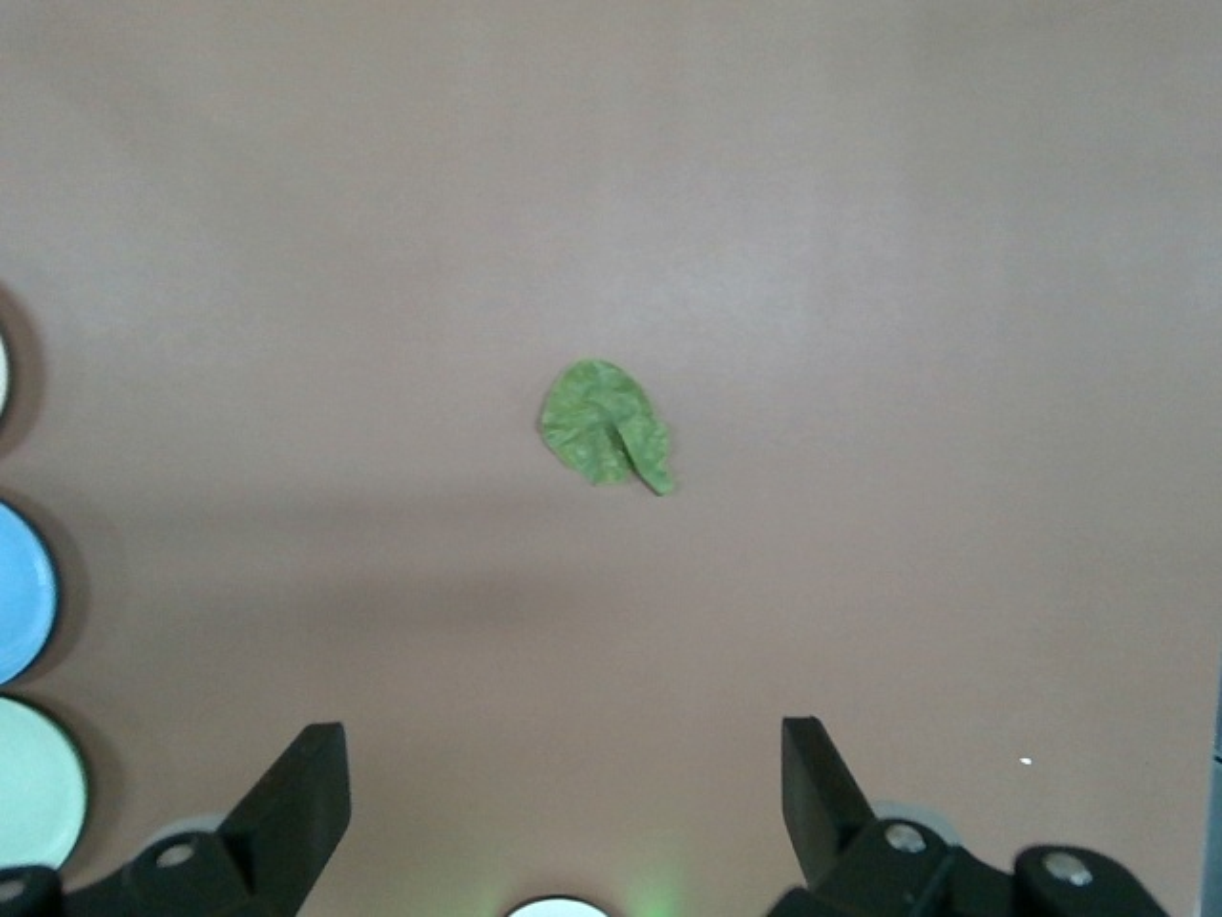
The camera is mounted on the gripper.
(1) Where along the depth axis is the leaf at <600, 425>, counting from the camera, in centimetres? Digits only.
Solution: 67
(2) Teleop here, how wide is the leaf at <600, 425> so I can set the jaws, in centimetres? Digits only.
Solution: 9
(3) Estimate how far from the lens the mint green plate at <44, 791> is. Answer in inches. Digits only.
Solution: 27
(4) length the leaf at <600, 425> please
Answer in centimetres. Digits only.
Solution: 14
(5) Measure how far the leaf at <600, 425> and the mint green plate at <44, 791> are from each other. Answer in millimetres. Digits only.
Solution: 633
